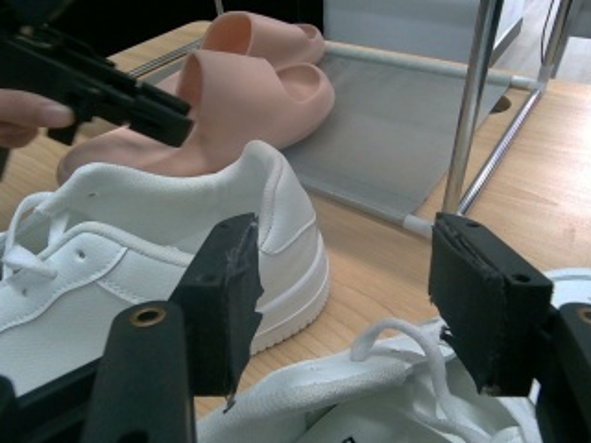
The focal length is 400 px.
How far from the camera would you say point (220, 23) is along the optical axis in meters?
0.465

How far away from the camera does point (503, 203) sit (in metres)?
0.298

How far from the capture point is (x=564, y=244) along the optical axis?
0.264 m

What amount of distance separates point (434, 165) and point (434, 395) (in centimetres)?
24.6

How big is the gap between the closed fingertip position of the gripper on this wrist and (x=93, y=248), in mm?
115

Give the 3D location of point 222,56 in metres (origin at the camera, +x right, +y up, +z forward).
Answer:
(-0.062, 0.140, 0.342)

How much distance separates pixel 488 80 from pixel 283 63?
0.756 ft

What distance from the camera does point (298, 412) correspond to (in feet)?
0.347

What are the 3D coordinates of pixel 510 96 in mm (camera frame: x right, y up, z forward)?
(226, 131, 411)

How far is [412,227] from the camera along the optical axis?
28.2 centimetres

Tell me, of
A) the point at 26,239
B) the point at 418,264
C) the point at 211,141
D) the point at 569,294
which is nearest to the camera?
the point at 569,294

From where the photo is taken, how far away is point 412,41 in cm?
169.5

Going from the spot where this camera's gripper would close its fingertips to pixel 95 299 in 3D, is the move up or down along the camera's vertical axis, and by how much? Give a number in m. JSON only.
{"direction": "down", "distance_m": 0.025}

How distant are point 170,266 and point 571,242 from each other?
0.257 m

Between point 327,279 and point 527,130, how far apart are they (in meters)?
0.258

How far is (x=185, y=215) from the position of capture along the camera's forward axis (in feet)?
0.779

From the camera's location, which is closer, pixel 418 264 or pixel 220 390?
pixel 220 390

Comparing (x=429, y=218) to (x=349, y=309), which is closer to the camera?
(x=349, y=309)

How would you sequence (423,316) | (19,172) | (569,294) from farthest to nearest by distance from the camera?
1. (19,172)
2. (423,316)
3. (569,294)

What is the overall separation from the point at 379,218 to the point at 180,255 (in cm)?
16.5

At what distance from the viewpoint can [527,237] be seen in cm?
27.2

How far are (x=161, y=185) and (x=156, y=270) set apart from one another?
0.061 m

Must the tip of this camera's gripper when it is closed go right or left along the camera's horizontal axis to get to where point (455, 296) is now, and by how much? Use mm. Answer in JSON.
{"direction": "right", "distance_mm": 22}

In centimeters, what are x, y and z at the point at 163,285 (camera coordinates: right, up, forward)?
(-5.9, -2.9, 18.2)

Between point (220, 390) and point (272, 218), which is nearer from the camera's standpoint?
point (220, 390)

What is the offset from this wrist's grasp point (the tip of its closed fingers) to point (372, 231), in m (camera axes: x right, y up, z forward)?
(0.043, 0.001, 0.180)

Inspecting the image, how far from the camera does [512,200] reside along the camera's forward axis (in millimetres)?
299
